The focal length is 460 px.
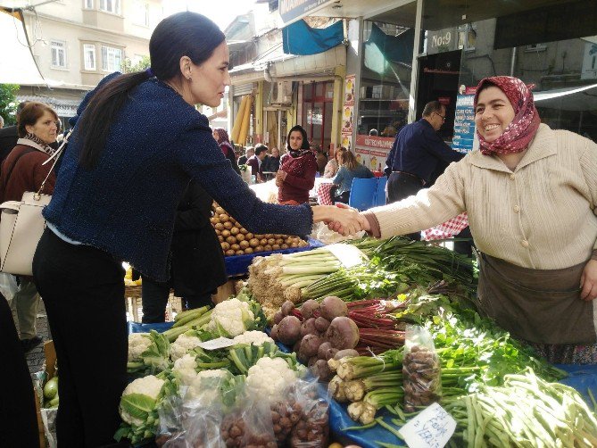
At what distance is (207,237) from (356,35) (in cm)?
707

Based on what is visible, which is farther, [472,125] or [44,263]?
[472,125]

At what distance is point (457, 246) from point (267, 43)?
13.4 metres

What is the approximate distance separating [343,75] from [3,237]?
862 centimetres

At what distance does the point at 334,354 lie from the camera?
2.11 meters

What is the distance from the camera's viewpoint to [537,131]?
7.63 feet

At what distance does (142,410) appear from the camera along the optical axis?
1.91 meters

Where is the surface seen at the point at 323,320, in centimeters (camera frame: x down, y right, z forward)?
(50, 13, 237)

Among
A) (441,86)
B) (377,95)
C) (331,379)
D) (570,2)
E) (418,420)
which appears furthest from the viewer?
(377,95)

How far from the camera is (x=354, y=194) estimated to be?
23.8ft

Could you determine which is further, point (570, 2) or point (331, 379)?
point (570, 2)

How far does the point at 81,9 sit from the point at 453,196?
1328 inches

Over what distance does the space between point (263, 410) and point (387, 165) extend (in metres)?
5.21

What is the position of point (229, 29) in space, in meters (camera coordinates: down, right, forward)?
(-9.68, -3.41, 22.79)

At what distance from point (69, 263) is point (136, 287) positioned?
2.82 meters

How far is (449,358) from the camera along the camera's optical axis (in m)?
2.00

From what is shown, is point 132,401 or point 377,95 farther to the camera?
point 377,95

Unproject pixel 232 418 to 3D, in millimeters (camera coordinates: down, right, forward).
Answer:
(759, -257, 1785)

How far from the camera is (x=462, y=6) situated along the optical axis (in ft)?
21.3

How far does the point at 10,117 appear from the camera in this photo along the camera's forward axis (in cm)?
1299

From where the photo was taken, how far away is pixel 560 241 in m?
2.20

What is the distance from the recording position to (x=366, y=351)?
2.22 m

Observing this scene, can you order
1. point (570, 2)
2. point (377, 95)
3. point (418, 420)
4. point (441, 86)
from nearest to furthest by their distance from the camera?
point (418, 420) < point (570, 2) < point (441, 86) < point (377, 95)
